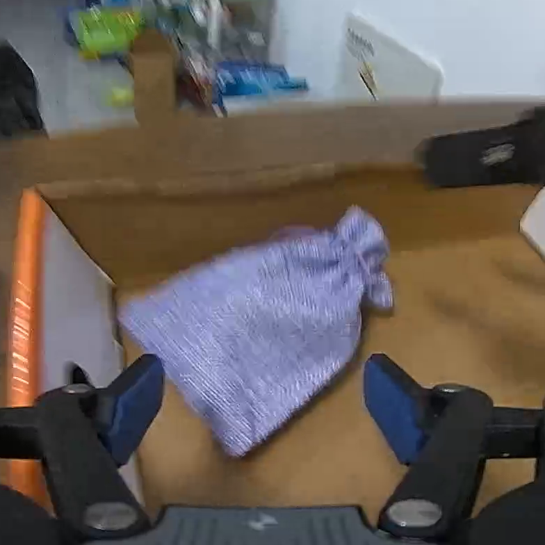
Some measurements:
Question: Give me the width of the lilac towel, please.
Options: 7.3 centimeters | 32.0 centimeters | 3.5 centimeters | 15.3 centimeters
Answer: 7.3 centimeters

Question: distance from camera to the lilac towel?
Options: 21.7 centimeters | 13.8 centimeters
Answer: 21.7 centimeters

